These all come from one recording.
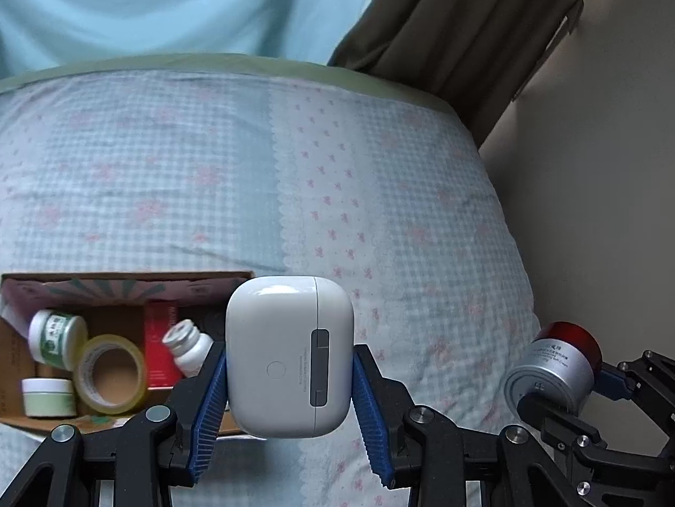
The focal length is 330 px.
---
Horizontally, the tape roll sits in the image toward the left.
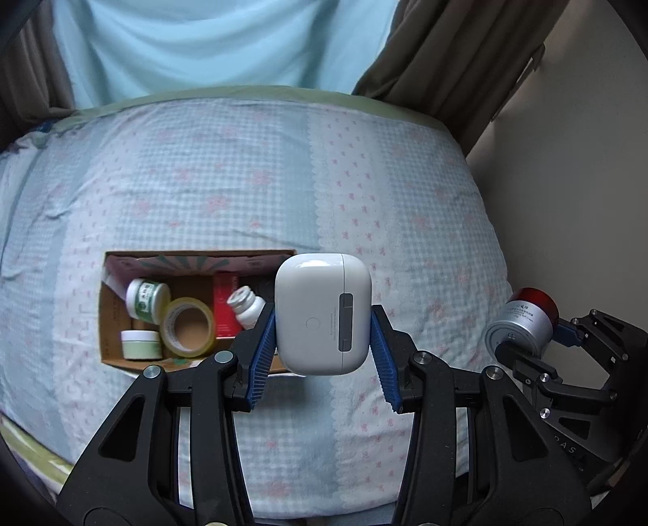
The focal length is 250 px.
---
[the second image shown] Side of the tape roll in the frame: left.
